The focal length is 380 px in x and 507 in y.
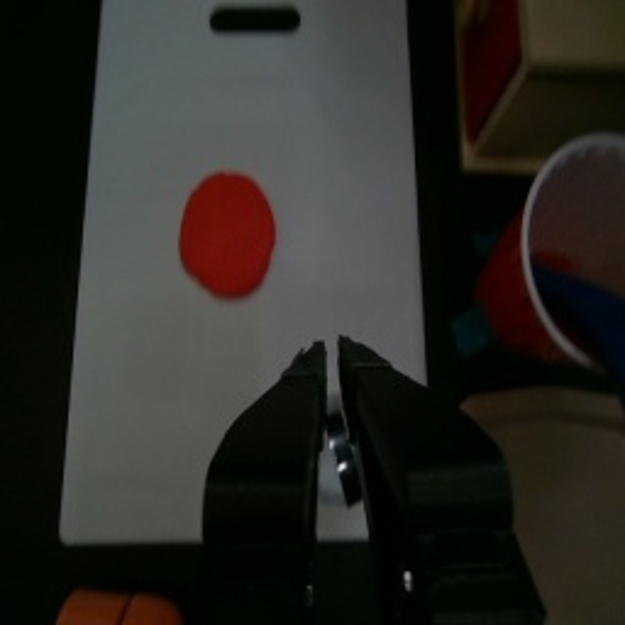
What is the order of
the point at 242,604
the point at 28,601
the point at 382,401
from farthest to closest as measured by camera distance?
the point at 28,601
the point at 382,401
the point at 242,604

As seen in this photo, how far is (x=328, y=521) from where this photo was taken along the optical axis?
279mm

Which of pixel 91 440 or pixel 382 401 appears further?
pixel 91 440

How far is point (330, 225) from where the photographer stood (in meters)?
0.306

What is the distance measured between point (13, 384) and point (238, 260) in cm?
18.7

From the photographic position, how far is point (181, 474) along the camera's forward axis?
0.282 m

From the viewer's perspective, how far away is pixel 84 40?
320 millimetres

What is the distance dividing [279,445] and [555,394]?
290 millimetres

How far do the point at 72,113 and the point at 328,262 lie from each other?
23.2 cm

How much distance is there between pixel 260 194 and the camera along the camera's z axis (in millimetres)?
297

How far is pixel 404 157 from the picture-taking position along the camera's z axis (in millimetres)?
312

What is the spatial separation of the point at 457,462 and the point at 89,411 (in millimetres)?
294

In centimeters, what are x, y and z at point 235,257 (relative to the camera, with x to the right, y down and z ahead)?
(-5.8, -3.1, 28.9)

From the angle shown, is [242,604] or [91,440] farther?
[91,440]

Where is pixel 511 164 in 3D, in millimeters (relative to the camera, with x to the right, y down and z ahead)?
(166, -92, 316)

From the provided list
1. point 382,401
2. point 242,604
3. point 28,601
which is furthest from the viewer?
point 28,601

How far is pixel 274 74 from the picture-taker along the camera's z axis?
1.044 feet

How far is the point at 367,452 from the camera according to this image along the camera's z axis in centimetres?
11.5

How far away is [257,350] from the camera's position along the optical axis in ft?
0.964

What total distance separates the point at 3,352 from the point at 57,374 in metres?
0.044

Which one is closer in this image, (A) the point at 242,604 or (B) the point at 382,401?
(A) the point at 242,604

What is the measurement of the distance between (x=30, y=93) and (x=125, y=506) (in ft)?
0.868

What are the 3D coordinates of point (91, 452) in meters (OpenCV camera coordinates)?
(-0.165, 0.079, 0.284)
